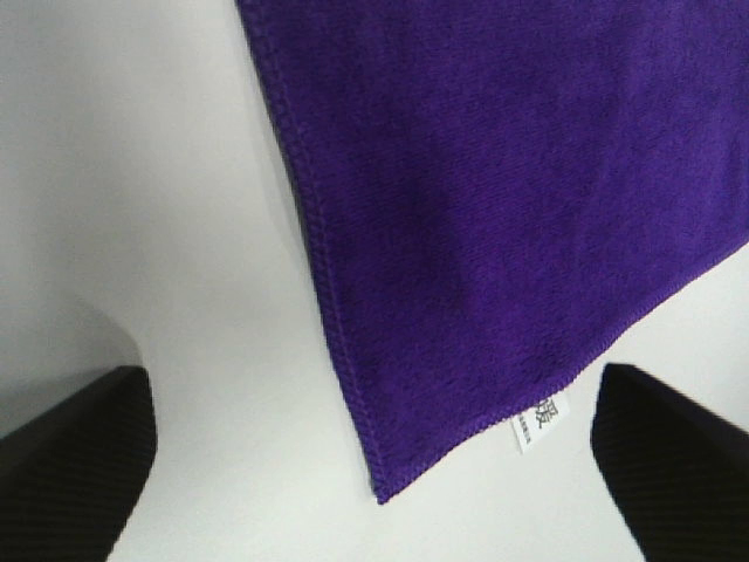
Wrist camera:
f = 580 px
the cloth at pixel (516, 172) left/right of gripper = Right.
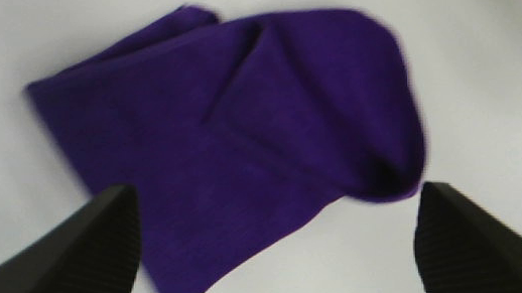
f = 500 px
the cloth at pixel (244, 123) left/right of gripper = Left.
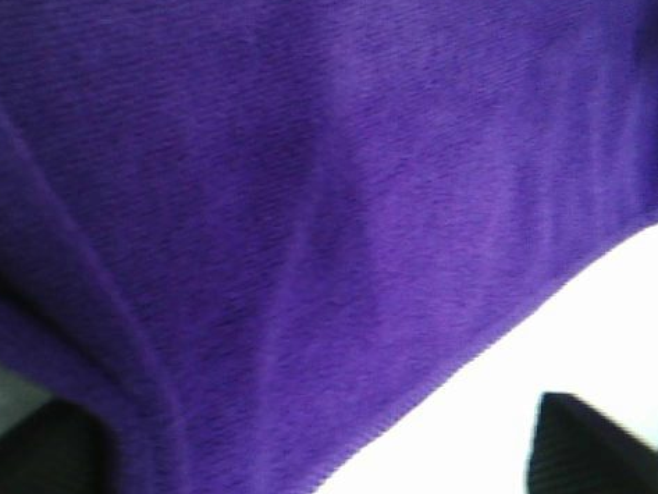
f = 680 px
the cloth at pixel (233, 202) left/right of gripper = Left.
